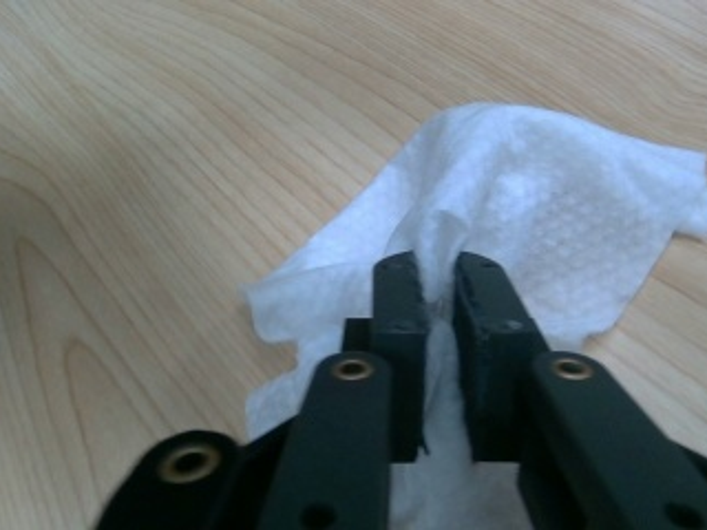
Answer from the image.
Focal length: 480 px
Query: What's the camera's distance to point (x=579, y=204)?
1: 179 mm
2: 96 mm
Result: 2
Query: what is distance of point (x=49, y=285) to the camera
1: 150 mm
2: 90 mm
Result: 1
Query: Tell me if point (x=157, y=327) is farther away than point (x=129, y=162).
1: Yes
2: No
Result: 2
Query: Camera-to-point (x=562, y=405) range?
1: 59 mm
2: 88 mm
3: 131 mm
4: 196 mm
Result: 1
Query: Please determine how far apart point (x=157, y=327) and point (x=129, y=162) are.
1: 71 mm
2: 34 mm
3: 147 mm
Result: 1
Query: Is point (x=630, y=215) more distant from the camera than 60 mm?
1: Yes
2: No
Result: 1
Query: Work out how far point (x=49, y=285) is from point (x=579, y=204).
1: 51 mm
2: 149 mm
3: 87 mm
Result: 2
